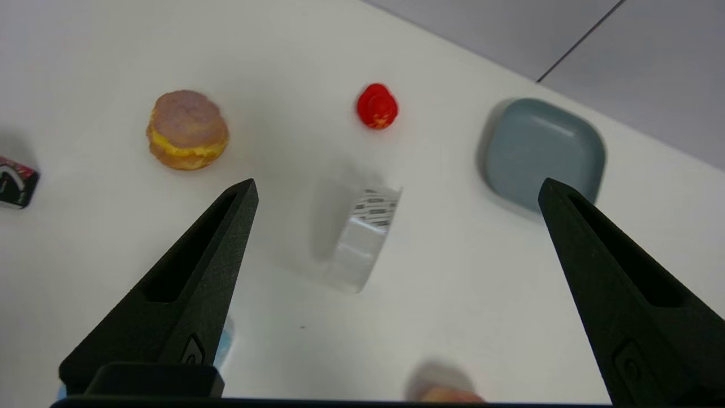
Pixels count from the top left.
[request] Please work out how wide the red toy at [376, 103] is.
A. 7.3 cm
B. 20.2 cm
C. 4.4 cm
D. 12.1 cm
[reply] C.
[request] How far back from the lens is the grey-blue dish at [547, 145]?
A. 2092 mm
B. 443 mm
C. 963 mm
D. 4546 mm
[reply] B.
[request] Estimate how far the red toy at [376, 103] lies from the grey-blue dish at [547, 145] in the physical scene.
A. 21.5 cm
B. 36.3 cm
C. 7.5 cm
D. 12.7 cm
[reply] A.
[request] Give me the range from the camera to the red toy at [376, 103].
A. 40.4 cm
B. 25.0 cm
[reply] A.
